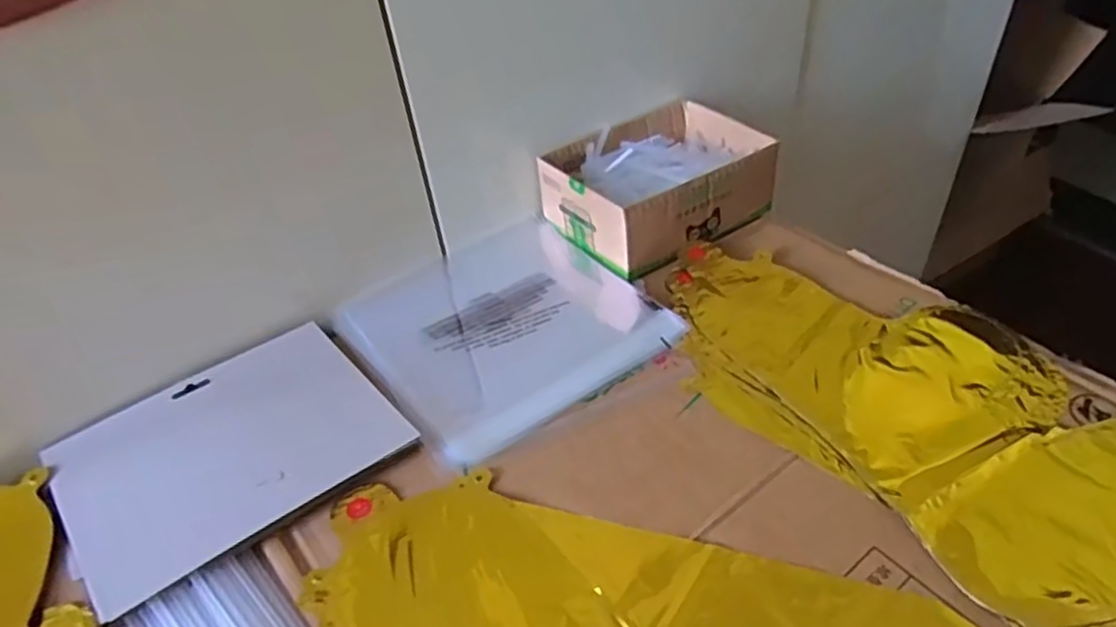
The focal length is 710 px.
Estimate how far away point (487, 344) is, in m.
0.57
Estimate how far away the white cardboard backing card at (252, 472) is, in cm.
47.3
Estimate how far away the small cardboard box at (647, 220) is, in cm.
65.5
